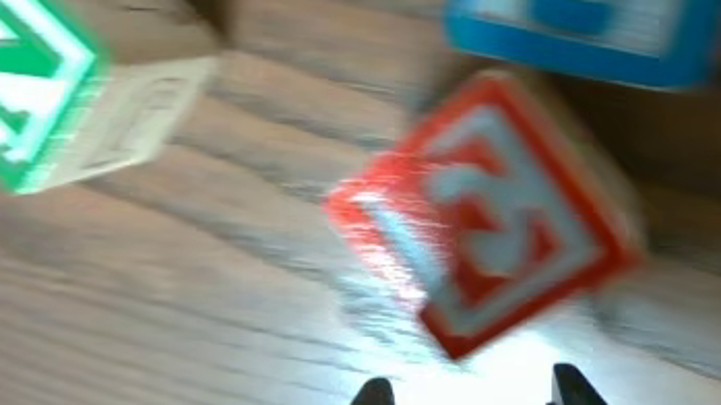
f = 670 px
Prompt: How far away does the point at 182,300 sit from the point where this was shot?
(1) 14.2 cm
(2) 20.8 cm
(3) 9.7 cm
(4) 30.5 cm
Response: 1

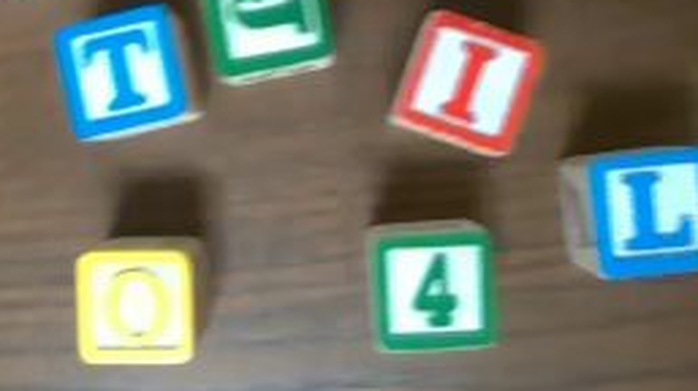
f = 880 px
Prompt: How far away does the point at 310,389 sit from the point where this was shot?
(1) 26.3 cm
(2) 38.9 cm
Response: 1

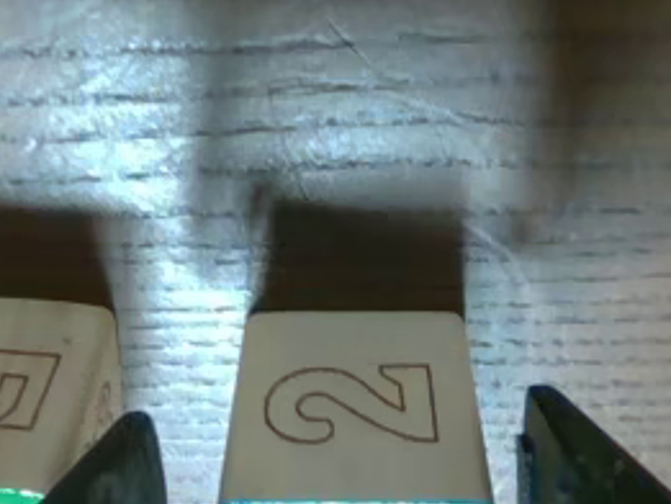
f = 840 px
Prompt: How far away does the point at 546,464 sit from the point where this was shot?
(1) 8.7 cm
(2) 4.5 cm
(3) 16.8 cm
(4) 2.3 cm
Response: 1

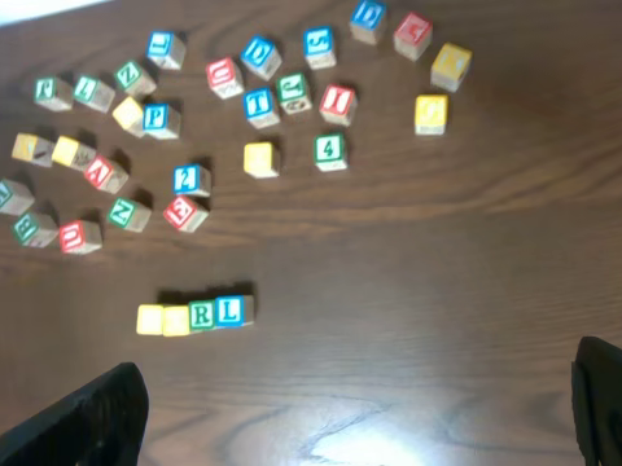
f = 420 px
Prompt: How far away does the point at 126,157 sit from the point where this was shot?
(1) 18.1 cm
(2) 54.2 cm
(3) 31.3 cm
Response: 2

